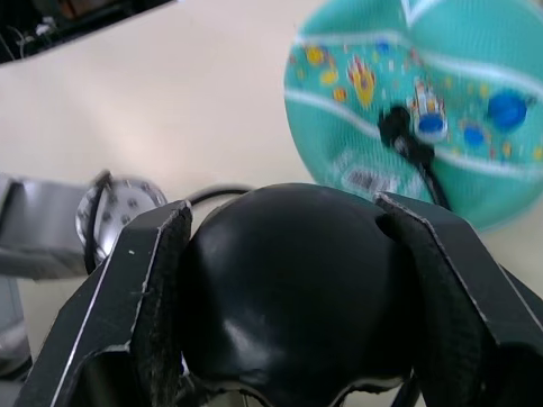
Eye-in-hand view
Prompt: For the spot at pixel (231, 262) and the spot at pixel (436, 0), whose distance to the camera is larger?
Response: The spot at pixel (436, 0).

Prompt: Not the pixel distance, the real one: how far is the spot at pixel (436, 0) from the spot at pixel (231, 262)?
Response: 8.6 in.

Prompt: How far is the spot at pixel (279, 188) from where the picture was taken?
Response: 3.6 in.

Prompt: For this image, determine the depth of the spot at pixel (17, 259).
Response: 10.2 in.

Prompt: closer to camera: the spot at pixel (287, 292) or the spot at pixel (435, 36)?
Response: The spot at pixel (287, 292).

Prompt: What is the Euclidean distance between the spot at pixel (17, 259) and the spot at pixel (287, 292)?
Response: 9.6 in.

